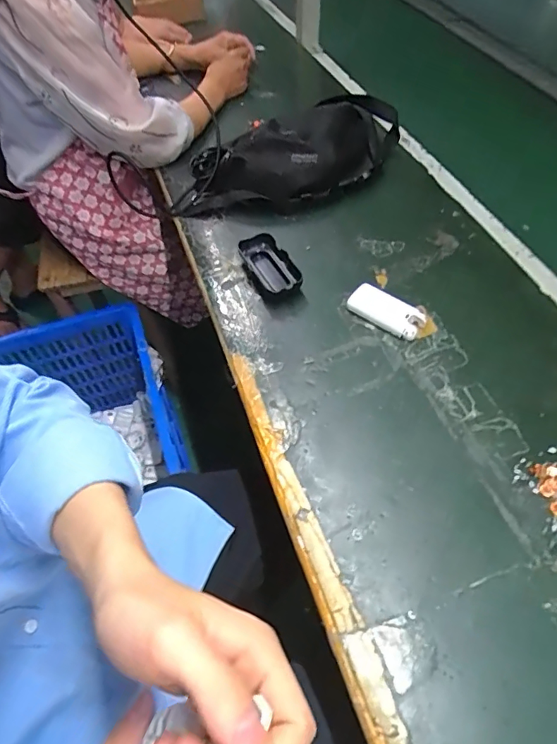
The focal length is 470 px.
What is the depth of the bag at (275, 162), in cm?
72.9
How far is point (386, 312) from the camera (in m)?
0.58
